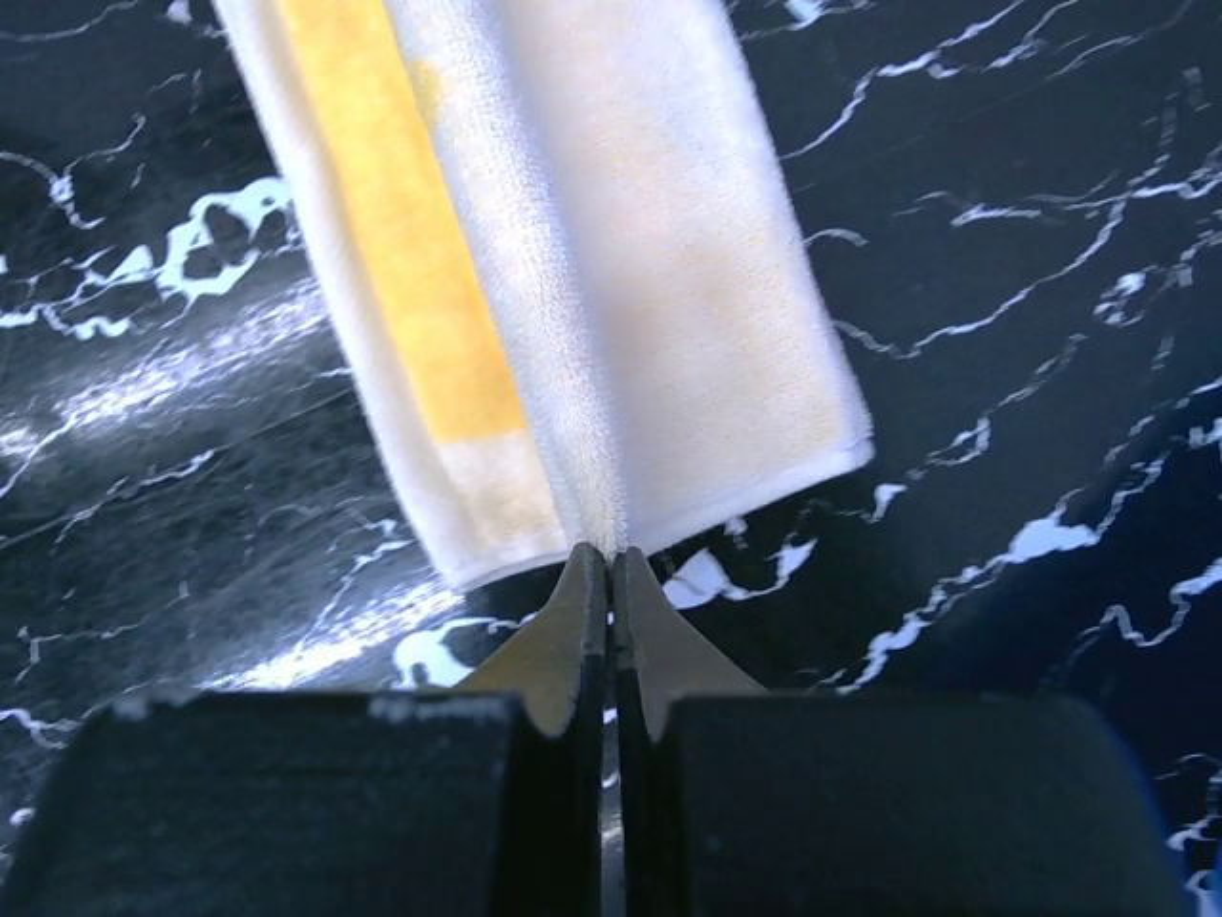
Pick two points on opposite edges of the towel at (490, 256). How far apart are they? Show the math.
Physical size ≈ 12.9 cm
Endpoints: (332, 314), (773, 153)
Size in pixels = sqrt((773 - 332)^2 + (314 - 153)^2) = 469 px
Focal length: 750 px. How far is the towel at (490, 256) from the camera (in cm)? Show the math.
Distance = focal length * physical size / size in pixels = 750 * 12.9 / 469 = 20.6 cm
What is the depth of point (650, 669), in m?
0.086
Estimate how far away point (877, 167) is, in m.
0.222
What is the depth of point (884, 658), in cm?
21.7
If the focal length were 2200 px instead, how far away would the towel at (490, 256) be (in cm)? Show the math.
Distance = focal length * physical size / size in pixels = 2200 * 12.9 / 469 = 60.5 cm
